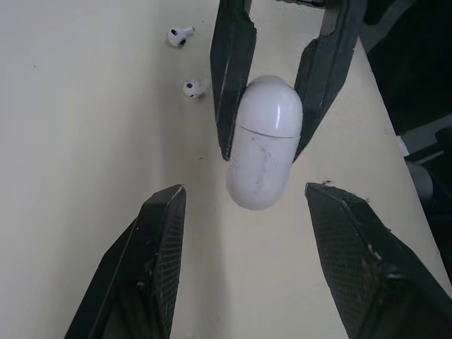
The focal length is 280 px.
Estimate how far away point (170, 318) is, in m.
0.073
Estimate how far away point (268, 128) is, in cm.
8.2
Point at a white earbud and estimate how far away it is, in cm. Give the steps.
Position in the image: (178, 35)
Edges: (180, 28), (181, 46)
Apparent span = sqrt((181 - 180)^2 + (46 - 28)^2) = 18 px
Physical span ≈ 1.6 cm
Depth = focal length * physical span / apparent span = 280 * 1.6 / 18 = 24.9 cm
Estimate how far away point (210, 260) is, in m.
0.182
